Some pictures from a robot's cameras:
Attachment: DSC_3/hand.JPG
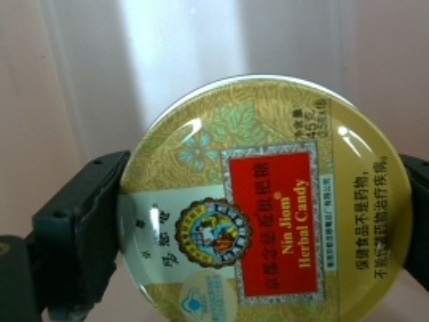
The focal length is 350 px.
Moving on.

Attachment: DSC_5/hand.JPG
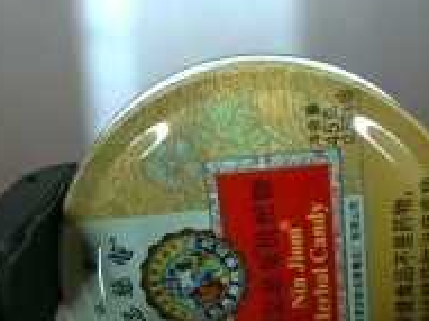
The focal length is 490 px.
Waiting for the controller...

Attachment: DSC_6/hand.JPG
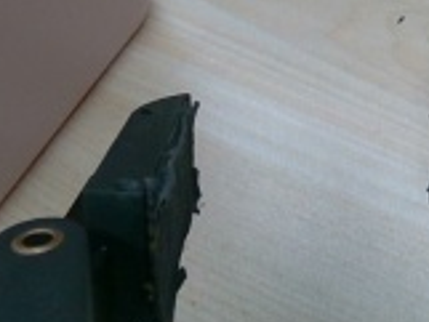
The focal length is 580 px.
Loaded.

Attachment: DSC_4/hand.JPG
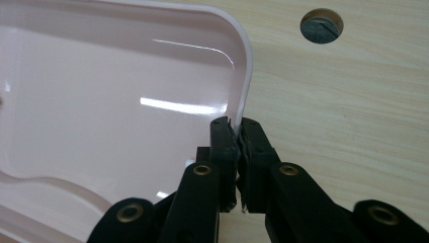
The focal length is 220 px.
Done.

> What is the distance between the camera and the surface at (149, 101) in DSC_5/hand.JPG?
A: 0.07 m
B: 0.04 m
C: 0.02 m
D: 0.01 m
A
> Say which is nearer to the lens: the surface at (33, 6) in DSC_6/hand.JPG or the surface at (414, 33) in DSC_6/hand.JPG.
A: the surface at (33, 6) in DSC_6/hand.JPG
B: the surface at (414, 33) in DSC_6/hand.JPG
A
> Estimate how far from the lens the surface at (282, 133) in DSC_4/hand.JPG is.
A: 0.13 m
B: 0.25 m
B
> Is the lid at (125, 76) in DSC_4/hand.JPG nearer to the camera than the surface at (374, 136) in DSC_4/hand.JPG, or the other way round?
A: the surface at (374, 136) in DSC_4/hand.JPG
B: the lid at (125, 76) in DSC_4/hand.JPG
B
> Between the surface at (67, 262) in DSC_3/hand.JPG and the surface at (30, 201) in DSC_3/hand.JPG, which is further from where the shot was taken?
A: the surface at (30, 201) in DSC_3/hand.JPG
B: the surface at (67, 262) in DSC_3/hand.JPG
A
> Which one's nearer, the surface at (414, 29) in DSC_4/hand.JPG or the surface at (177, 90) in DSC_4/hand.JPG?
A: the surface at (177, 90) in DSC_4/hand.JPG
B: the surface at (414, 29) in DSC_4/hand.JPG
A
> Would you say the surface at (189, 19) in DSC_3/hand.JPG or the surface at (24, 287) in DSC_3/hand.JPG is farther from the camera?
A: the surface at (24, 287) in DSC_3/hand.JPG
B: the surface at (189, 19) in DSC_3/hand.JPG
B
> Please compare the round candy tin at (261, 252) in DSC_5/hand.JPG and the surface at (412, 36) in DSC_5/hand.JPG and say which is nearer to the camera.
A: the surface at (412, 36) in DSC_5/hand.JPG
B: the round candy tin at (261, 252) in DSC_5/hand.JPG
B
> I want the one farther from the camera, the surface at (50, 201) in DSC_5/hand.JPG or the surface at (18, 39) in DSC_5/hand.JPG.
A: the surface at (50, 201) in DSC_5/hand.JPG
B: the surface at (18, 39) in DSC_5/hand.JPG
B
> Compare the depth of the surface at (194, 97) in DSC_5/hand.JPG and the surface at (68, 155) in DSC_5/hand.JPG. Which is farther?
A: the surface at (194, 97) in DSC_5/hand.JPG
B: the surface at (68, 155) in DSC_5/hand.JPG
B
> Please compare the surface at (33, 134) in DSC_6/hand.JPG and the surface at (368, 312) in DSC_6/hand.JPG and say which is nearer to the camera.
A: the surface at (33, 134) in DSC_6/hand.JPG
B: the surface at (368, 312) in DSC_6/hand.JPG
B
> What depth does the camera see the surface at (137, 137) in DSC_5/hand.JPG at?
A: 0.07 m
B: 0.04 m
A
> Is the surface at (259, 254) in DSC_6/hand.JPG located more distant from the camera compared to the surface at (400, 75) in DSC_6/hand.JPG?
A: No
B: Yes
A
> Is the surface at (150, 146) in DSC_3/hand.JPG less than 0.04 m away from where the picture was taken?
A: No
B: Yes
A
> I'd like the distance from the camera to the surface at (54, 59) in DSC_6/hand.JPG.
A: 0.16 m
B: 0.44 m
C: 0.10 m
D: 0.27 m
A
